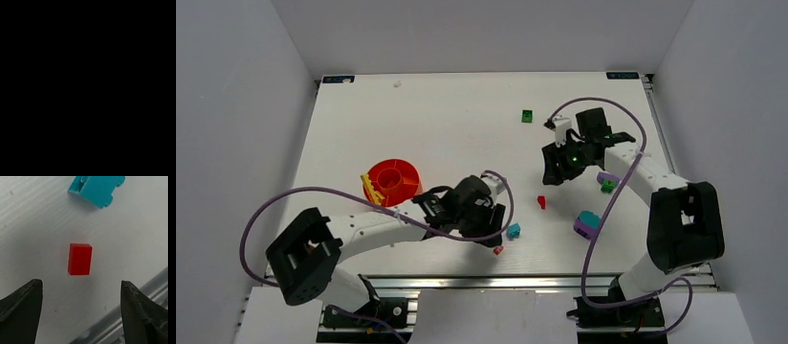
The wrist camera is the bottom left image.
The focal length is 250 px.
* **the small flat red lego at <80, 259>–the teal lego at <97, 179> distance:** 6.6 centimeters.
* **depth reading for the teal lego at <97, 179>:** 15.7 centimeters.
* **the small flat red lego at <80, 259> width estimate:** 1.9 centimeters.
